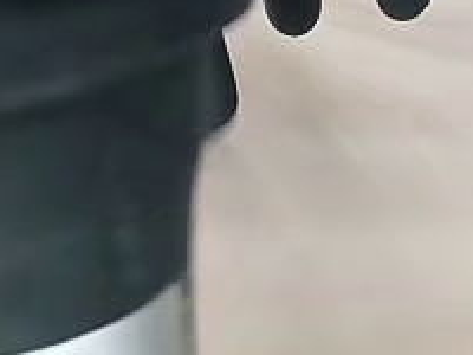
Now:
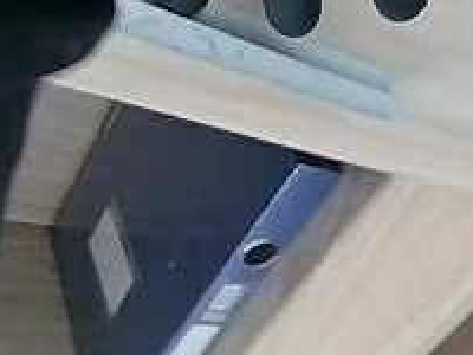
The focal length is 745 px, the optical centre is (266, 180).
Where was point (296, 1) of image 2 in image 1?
on the gripper
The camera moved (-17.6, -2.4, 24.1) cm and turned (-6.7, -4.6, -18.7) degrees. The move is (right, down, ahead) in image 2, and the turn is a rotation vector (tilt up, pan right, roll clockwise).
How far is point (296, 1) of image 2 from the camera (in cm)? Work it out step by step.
Match in image 1: it moves with the camera, so can't triangulate
Depth by eye: about 16.0 cm
